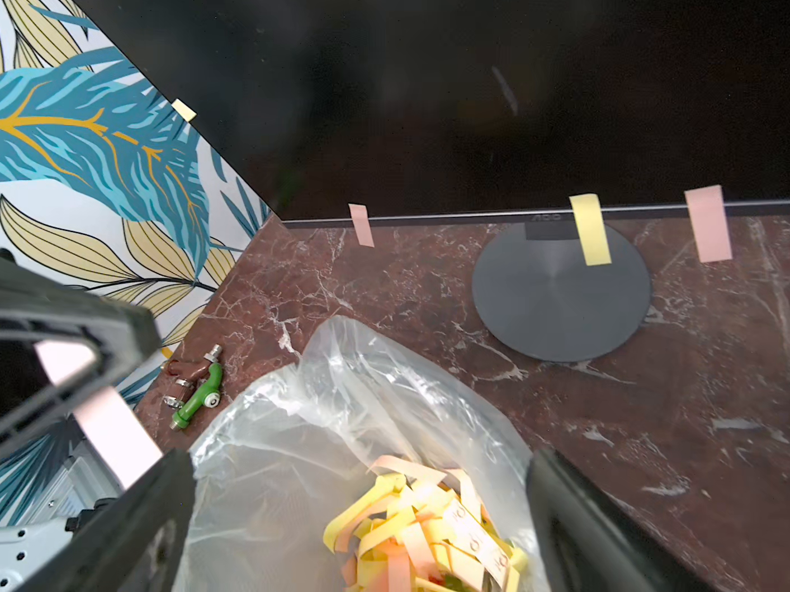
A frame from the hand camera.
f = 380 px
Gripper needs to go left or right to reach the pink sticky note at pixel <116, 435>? Left
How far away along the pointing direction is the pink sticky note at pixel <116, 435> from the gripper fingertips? 3 centimeters
